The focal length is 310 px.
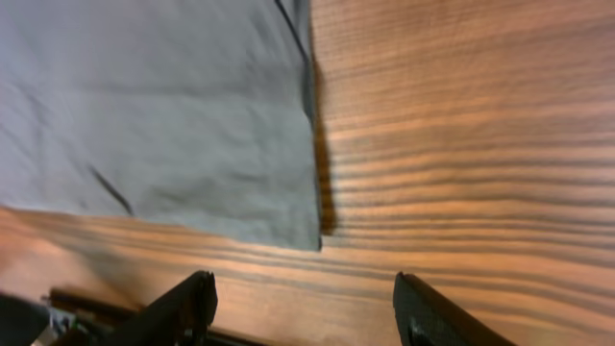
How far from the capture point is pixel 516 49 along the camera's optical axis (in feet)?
0.353

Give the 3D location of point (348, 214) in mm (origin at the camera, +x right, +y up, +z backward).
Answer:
(24, -24, -173)

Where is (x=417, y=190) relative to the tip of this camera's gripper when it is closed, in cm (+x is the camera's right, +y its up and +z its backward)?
(5.4, 2.6, -5.4)

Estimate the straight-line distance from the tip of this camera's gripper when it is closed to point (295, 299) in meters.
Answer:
0.151

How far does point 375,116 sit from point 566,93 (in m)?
0.068

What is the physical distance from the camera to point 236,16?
14.3 cm

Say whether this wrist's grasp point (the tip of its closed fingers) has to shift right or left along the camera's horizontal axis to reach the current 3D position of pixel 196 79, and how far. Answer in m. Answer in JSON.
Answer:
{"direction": "left", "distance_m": 0.059}

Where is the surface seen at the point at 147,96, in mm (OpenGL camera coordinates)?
(-97, 46, -191)

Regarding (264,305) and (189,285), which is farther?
(264,305)

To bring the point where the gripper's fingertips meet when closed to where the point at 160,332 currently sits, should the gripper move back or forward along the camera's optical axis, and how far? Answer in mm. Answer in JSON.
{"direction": "back", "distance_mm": 32}

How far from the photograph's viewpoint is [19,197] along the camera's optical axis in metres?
0.355

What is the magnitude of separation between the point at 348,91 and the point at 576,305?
14.5 centimetres

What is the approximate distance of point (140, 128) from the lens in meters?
0.208

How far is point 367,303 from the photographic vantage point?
203mm

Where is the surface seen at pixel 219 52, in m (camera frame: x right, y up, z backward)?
(-0.043, 0.060, -0.156)

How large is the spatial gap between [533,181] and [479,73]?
0.050 metres

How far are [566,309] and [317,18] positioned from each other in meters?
0.177

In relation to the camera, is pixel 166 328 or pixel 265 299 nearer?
pixel 166 328

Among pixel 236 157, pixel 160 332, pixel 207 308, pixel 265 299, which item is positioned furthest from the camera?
pixel 265 299

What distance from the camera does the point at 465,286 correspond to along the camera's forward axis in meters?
0.165

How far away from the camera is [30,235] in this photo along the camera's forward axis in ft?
1.333

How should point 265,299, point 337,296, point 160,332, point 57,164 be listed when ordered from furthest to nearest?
point 57,164, point 265,299, point 337,296, point 160,332

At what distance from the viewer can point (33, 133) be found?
0.269m

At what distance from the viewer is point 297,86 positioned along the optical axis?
0.148 meters

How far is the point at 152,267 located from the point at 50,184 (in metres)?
0.131

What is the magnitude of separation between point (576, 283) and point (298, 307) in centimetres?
16.8

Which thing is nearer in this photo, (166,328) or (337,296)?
(166,328)
